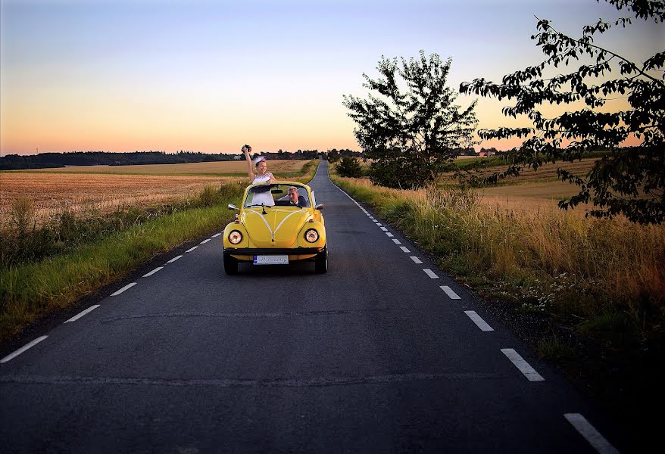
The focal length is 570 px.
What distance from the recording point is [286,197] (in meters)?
10.9

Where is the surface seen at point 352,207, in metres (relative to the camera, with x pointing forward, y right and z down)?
(28.61, 1.00, -0.97)

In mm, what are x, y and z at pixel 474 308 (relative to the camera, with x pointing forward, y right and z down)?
(7195, 1788, 1025)

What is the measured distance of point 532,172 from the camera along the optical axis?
6456 cm

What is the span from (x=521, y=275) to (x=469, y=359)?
4.09 meters

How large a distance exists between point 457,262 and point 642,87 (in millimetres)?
4956

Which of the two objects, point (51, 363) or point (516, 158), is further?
point (516, 158)

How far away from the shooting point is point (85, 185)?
54562 mm

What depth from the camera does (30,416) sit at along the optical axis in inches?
150

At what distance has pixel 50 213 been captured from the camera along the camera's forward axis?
21047 millimetres

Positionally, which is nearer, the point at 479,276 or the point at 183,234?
the point at 479,276

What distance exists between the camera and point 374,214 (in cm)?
2430

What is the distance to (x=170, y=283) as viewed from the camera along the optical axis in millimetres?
8961

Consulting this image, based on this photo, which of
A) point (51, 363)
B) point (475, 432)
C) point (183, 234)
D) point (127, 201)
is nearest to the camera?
point (475, 432)

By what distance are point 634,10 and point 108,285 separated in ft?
26.4

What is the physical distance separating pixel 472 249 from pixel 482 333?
544 cm

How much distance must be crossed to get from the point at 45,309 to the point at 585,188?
689cm

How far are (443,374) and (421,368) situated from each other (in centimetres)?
22

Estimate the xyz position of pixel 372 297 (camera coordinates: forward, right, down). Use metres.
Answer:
(7.88, 0.55, 0.98)

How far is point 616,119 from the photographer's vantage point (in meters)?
6.36

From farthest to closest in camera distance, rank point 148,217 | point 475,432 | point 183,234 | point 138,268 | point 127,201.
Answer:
point 127,201
point 148,217
point 183,234
point 138,268
point 475,432

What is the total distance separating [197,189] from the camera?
148 ft

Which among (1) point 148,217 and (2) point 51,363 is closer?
(2) point 51,363
